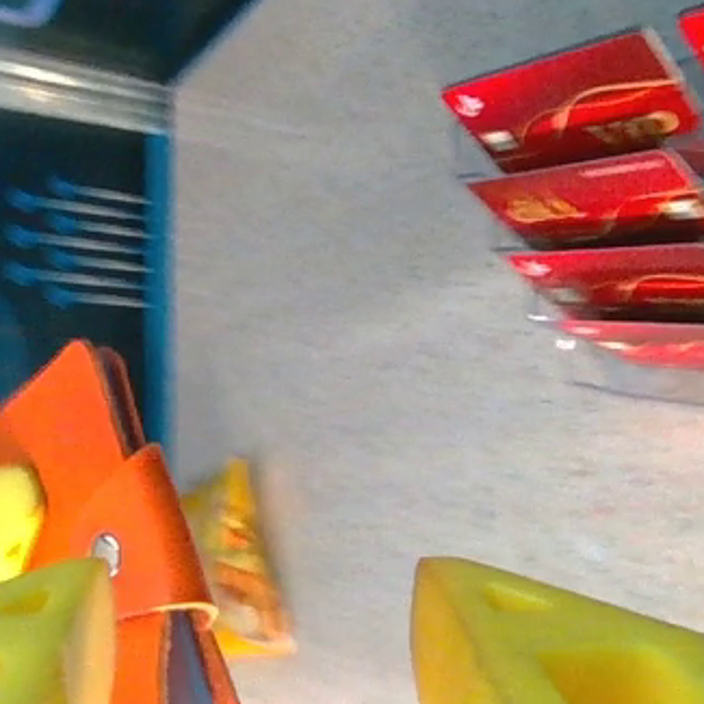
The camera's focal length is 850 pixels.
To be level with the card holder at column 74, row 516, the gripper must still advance 8.8 cm.
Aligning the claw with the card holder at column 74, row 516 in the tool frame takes 4.3 cm to the left and 6.6 cm down.
